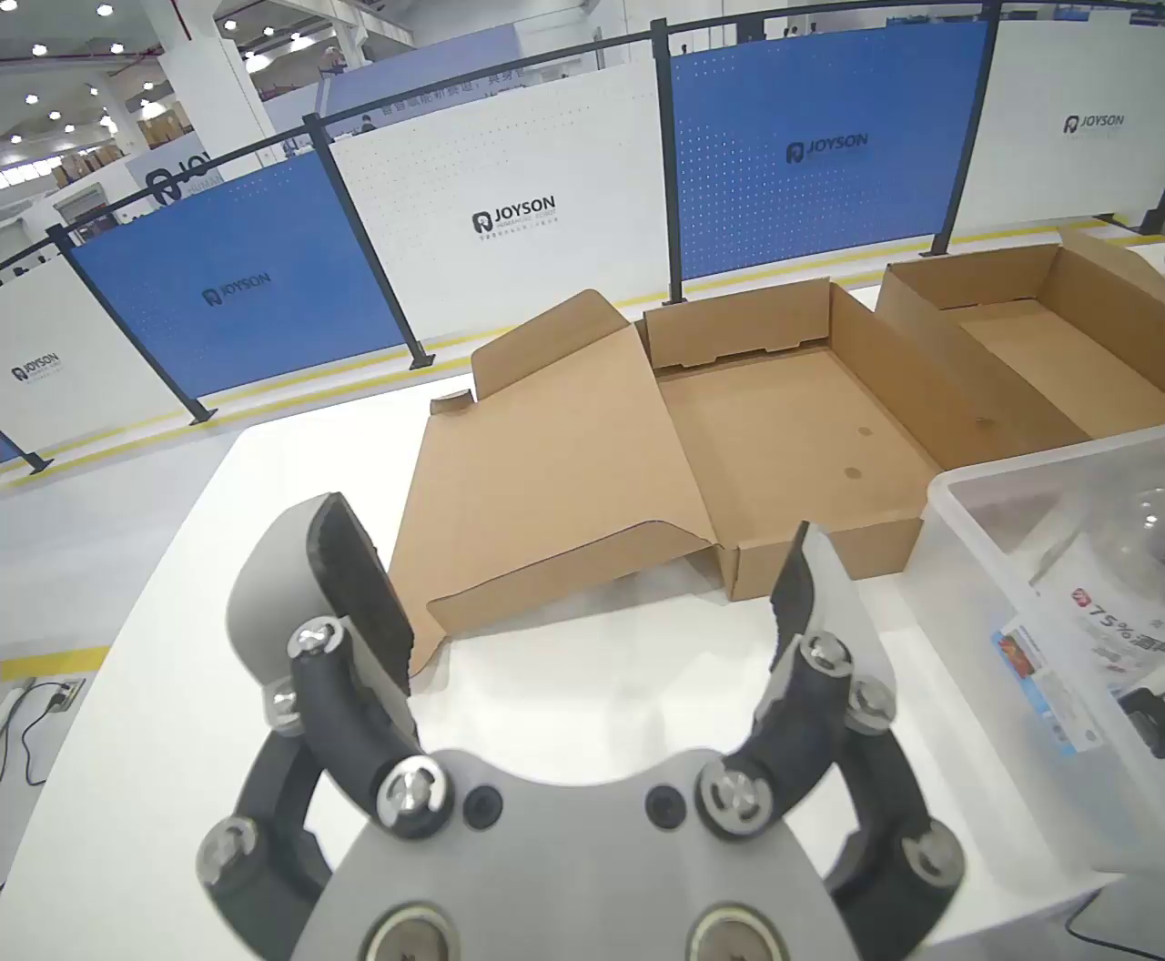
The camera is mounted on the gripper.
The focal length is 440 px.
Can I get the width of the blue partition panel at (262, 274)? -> ~95.7 centimeters
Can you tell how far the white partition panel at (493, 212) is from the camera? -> ~204.0 centimeters
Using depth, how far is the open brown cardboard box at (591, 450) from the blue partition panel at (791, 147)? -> ~240.8 centimeters
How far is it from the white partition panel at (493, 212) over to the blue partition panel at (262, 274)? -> ~124.4 centimeters
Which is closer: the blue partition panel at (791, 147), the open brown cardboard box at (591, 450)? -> the open brown cardboard box
